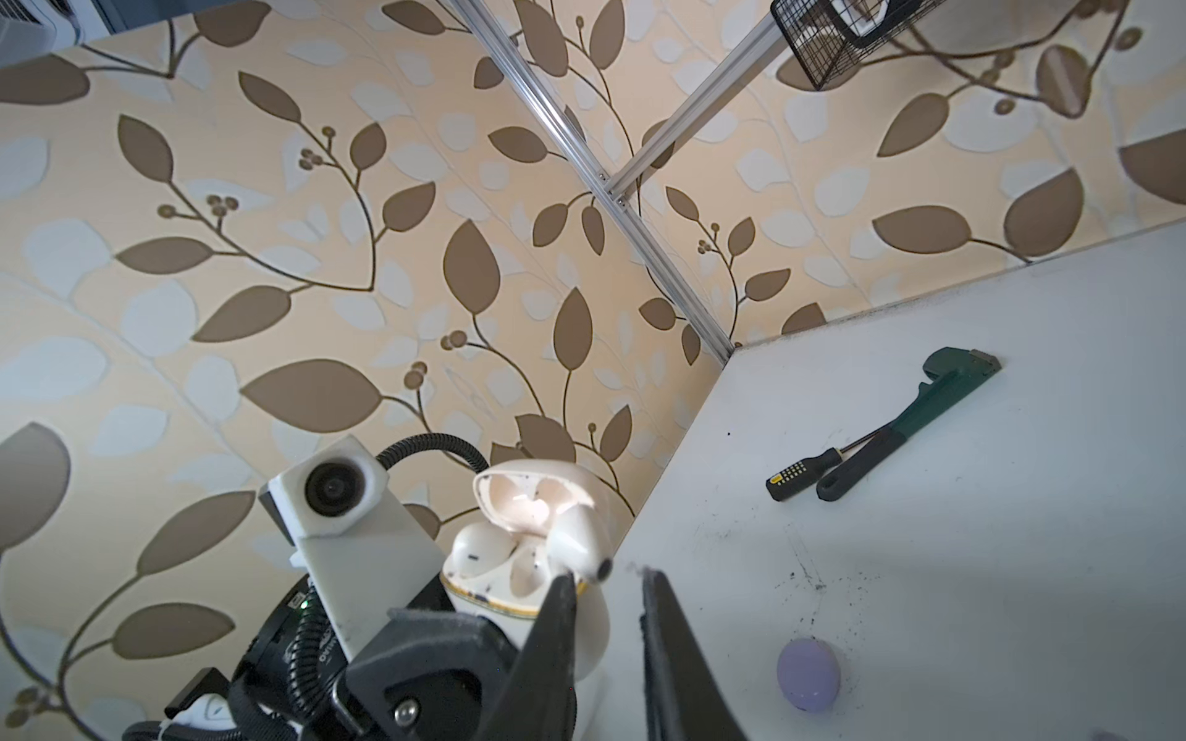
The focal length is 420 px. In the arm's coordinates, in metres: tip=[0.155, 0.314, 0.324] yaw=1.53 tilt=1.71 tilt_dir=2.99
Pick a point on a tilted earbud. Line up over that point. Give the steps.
Tilted earbud: at (576, 535)
Spot straight below the gripper: below the image
Error right in the image ≈ -0.003 m
Error up in the image ≈ 0.014 m
Image right, in the arm's axes = (cos(yaw), sin(yaw)) = (cos(1.53), sin(1.53)) = (0.041, 0.999)
Image up, in the arm's axes = (-sin(yaw), cos(yaw)) = (-0.999, 0.041)
Move = error right * image right + error up * image up = -0.003 * (0.041, 0.999) + 0.014 * (-0.999, 0.041) = (-0.014, -0.002) m
New position = tip + move = (0.155, 0.314) + (-0.014, -0.002) = (0.141, 0.312) m
Length of the move = sqrt((-0.014)^2 + (-0.002)^2) = 0.014 m
Lined up before moving (within 0.02 m)? 0.014 < 0.02, so yes
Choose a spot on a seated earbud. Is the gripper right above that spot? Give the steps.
Seated earbud: at (477, 554)
Spot straight below the gripper: below the image
Error right in the image ≈ -0.035 m
Error up in the image ≈ 0.026 m
Image right, in the arm's axes = (cos(yaw), sin(yaw)) = (cos(1.53), sin(1.53)) = (0.041, 0.999)
Image up, in the arm's axes = (-sin(yaw), cos(yaw)) = (-0.999, 0.041)
Move = error right * image right + error up * image up = -0.035 * (0.041, 0.999) + 0.026 * (-0.999, 0.041) = (-0.027, -0.034) m
New position = tip + move = (0.155, 0.314) + (-0.027, -0.034) = (0.128, 0.280) m
Length of the move = sqrt((-0.027)^2 + (-0.034)^2) = 0.043 m
Lined up (within 0.02 m)? 0.043 >= 0.02, so no
